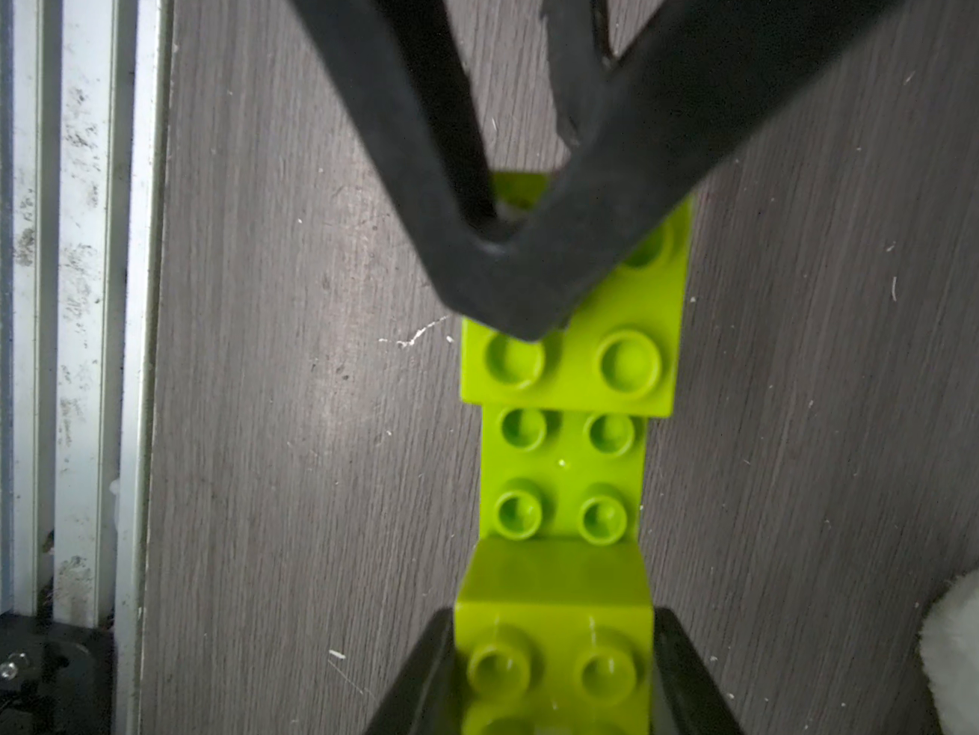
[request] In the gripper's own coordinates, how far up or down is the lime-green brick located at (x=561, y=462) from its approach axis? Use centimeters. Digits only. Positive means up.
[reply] 2.7
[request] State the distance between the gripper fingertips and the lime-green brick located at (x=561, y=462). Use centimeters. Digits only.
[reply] 3.0
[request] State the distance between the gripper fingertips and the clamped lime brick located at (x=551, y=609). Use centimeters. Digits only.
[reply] 2.0
